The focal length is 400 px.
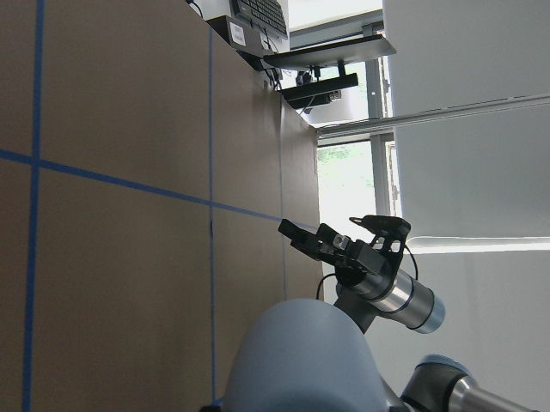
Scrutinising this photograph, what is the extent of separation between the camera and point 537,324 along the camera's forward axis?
6.976 feet

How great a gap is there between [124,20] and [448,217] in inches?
85.47

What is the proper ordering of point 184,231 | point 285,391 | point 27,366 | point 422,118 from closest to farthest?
point 285,391, point 27,366, point 184,231, point 422,118

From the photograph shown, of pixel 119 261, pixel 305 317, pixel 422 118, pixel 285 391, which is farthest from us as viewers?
pixel 422 118

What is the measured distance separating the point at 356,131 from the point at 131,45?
1038mm

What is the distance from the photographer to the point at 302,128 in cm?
144.7

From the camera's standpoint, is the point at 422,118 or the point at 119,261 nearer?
the point at 119,261

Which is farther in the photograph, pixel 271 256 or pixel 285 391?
pixel 271 256

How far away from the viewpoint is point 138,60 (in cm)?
66.0

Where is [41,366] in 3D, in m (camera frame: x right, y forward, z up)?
(-0.274, 0.467, -0.188)

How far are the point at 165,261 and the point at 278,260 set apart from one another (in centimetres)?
51.1

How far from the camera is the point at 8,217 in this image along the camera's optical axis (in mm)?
444

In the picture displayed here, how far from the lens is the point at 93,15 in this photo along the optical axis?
57.5 cm

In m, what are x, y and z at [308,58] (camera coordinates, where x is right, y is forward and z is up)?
(0.095, 1.114, 0.416)

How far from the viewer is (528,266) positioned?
216.5cm

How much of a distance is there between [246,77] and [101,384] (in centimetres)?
78.2

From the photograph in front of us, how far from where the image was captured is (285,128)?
1287 millimetres

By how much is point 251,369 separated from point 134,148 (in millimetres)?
527

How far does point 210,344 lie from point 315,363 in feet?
2.20

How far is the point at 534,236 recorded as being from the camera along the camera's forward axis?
7.115 ft

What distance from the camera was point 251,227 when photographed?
1.01 m

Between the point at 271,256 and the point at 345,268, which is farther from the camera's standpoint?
the point at 271,256

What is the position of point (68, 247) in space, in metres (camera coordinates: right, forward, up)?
(-0.266, 0.513, -0.051)
